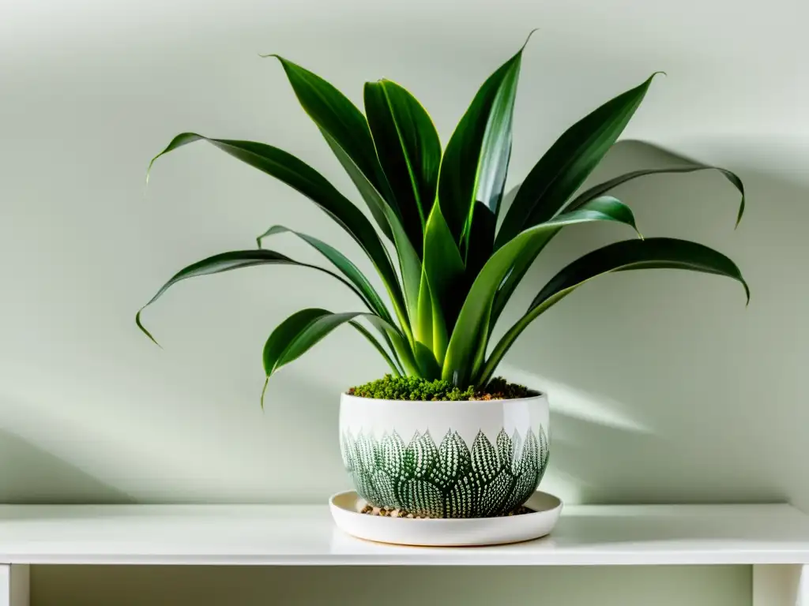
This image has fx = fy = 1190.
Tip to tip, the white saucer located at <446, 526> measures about 16.5 cm.
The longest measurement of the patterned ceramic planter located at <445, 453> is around 15.3 cm.
